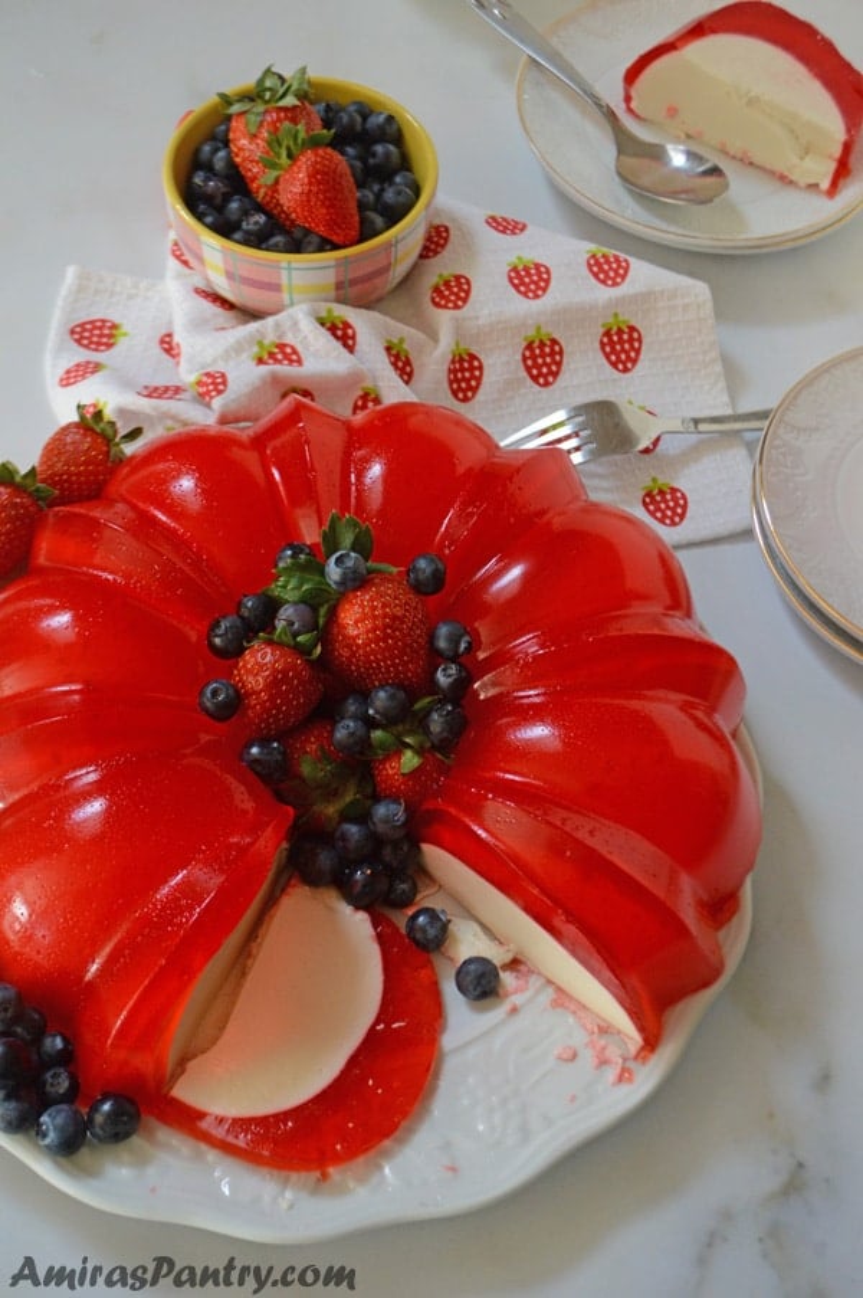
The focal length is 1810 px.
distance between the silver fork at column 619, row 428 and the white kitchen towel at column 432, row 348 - 10 cm
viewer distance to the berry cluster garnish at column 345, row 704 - 73 cm
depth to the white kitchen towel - 91 cm
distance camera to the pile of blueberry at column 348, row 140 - 90 cm
